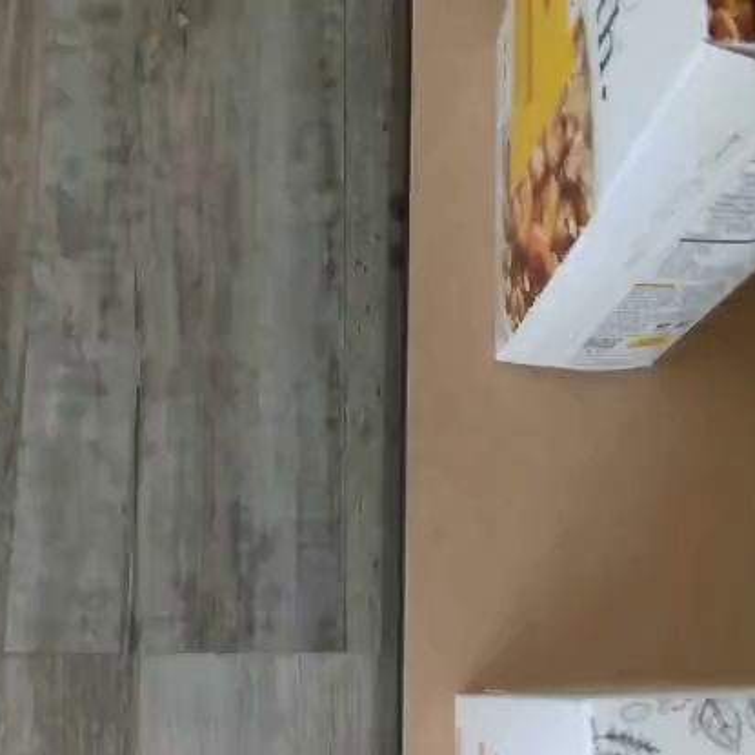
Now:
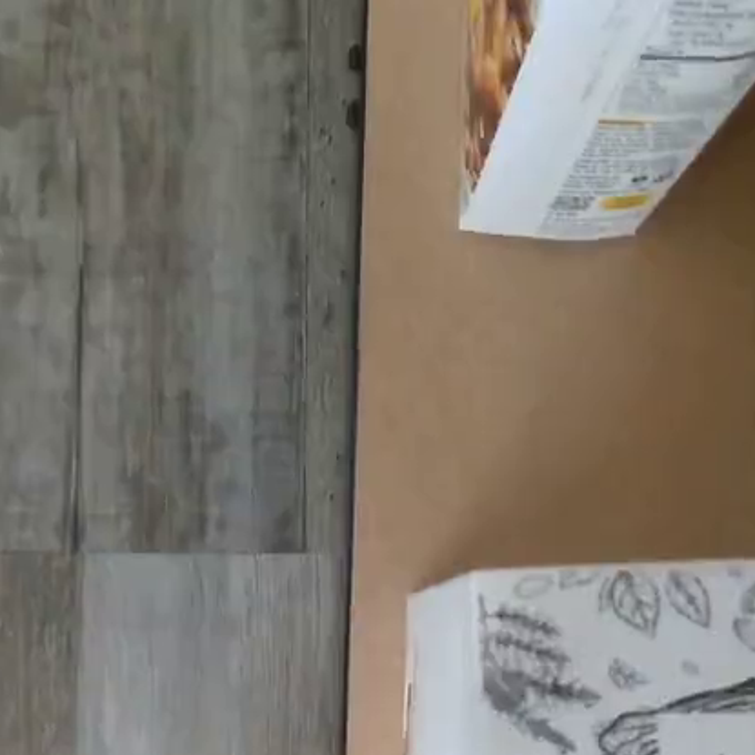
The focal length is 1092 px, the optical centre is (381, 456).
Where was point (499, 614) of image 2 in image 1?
[608, 735]
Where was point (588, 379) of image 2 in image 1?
[614, 495]
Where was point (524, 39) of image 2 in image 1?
[579, 222]
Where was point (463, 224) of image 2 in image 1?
[499, 356]
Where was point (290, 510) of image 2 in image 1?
[332, 612]
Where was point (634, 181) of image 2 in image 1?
[658, 326]
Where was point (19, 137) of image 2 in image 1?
[81, 268]
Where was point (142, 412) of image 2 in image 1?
[194, 520]
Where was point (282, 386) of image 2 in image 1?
[324, 496]
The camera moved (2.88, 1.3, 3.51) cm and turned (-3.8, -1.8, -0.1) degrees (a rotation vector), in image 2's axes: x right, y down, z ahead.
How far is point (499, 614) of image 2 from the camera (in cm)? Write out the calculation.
In image 1: (608, 735)
Lens distortion: small
Corrected for the turn = (608, 735) rotated by (3.8, 1.8, 0.1) degrees = (640, 661)
Shift in x = 640 - 499 = 141 px
Pixels from centre = 640 - 381 = 259 px
Depth = (focal length * move right - pixels from centre * move ahead) / shift = (1092 * 2.88 - 259 * 3.51) / 141 = (3144.96 - 909.09) / 141 = 2235.87 / 141 = 15.9 cm
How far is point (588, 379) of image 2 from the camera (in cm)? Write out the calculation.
In image 1: (614, 495)
Lens distortion: small
Corrected for the turn = (614, 495) rotated by (3.8, 1.8, 0.1) degrees = (650, 423)
Shift in x = 650 - 588 = 62 px
Pixels from centre = 650 - 381 = 269 px
Depth = (focal length * move right - pixels from centre * move ahead) / shift = (1092 * 2.88 - 269 * 3.51) / 62 = (3144.96 - 944.19) / 62 = 2200.77 / 62 = 35.5 cm
